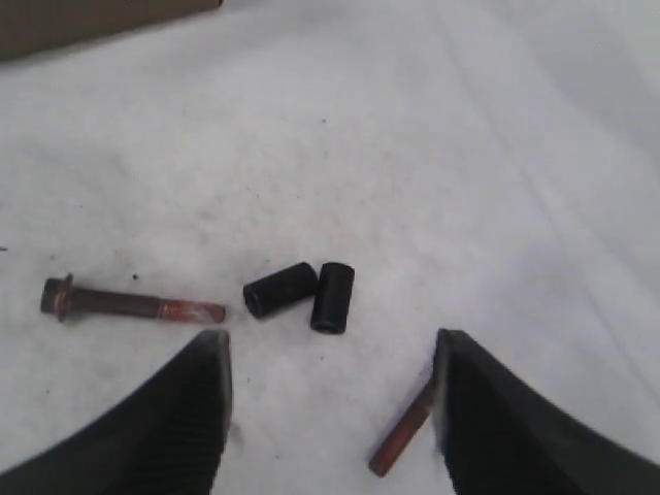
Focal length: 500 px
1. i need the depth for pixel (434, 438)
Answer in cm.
Around 26.3 cm.
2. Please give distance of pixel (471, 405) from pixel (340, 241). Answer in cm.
Around 19.9 cm.
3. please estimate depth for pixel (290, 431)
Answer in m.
Around 0.238 m.
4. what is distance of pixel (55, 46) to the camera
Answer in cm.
Around 27.0 cm.
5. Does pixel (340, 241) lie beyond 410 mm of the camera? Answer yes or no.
No.
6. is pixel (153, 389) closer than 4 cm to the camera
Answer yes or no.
No.
